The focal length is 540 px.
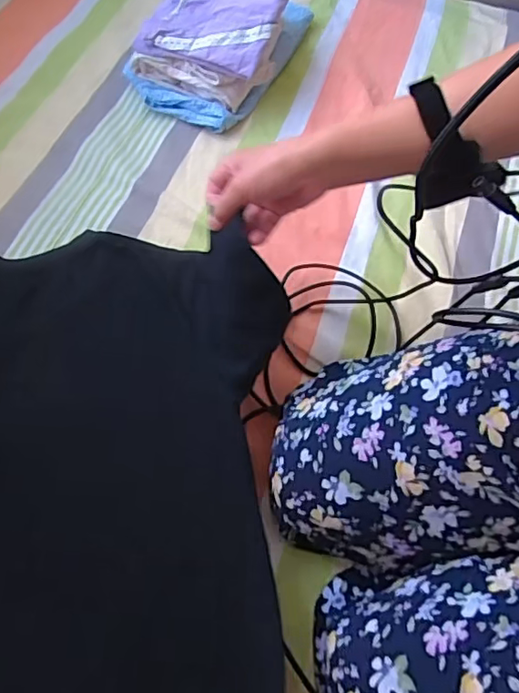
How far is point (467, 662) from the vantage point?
0.447m

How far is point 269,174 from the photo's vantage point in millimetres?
459

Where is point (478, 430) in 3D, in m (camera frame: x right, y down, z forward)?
(0.168, 0.057, 0.473)

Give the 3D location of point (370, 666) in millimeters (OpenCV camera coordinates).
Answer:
(75, 223, 470)

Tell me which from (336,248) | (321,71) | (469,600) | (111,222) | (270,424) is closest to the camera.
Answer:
(469,600)

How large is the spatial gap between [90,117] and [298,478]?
60.0 centimetres

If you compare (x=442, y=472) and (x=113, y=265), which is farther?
(x=113, y=265)

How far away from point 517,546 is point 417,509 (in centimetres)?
8.9

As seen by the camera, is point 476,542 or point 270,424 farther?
point 270,424

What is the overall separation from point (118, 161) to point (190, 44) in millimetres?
205

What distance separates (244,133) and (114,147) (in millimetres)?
196

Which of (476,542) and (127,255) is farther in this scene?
(127,255)

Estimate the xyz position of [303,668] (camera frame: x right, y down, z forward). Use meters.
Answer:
(0.031, 0.263, 0.542)

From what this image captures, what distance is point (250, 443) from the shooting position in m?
0.592

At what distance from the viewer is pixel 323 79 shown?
84.8 cm

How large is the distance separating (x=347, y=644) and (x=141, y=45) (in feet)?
2.441

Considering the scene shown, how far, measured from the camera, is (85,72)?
31.51 inches

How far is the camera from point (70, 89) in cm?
78.6

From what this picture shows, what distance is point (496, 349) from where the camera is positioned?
49.8cm

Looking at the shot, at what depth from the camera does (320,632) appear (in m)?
0.551

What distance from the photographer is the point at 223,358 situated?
535mm

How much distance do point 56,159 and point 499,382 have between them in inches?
24.12

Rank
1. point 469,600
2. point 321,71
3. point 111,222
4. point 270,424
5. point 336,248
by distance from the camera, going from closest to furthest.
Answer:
point 469,600, point 270,424, point 111,222, point 336,248, point 321,71
